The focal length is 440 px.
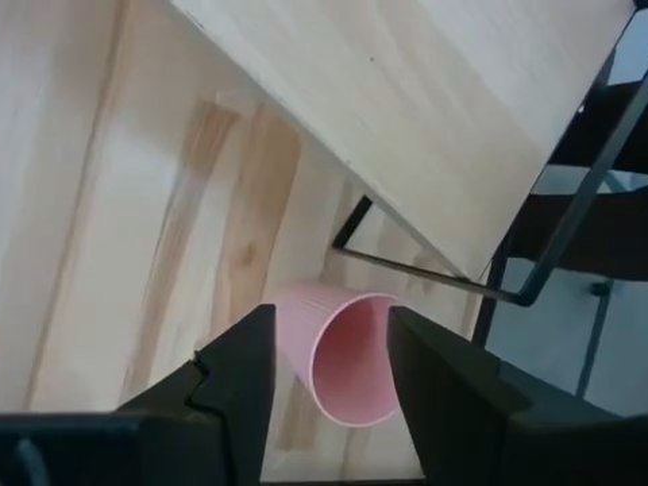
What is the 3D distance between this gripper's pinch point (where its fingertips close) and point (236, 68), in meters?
0.110

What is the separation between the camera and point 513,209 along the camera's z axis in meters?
0.242

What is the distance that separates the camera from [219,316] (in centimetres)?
32.3

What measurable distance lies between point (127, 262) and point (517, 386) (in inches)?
10.82

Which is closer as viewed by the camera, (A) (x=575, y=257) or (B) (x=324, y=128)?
(B) (x=324, y=128)

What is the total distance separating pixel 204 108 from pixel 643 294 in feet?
8.147

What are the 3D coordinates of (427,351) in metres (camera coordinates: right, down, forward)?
(0.019, 0.020, 0.083)

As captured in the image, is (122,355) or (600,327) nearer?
(122,355)

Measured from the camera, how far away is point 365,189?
0.664 ft

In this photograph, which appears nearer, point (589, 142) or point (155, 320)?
point (589, 142)

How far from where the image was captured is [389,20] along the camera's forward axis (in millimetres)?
192

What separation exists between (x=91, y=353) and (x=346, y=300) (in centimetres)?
17.7

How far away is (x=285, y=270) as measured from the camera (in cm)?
34.5

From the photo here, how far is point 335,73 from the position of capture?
182 millimetres

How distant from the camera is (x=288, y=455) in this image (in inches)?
14.40

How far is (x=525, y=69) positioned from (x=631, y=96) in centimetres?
5.1

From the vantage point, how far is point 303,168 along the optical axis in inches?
13.45

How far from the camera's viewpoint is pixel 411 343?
90 mm

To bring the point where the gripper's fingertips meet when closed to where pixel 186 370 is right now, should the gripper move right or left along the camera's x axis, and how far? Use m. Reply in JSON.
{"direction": "left", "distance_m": 0.025}

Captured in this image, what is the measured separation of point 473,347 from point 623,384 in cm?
260.3

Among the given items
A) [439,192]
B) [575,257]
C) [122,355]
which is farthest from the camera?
[575,257]

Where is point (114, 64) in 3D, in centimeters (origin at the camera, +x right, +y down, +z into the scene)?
(-13.5, -11.5, 27.1)

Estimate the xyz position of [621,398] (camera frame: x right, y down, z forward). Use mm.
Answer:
(1435, 756, 2190)

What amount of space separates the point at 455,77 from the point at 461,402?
0.180 m

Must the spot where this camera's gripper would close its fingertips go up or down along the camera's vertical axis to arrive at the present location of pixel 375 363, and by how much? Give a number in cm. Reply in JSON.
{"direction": "down", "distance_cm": 6.2}

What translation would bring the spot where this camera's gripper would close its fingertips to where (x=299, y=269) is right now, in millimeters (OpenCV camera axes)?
(-23, 1, 241)

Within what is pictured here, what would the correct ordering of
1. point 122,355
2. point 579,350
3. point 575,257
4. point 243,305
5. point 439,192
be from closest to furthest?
1. point 439,192
2. point 122,355
3. point 243,305
4. point 575,257
5. point 579,350
